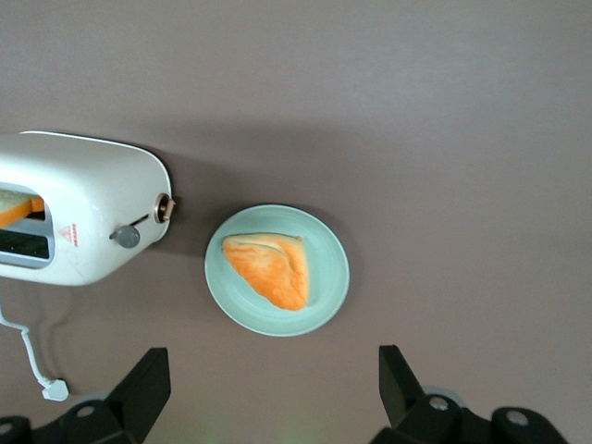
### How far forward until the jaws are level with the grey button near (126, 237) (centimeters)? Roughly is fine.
20 cm

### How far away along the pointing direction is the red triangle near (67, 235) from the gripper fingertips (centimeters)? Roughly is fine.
19 cm

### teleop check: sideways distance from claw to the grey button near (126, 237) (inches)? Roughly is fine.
left by 7 in

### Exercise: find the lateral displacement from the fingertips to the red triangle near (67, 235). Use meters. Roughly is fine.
left by 0.22 m

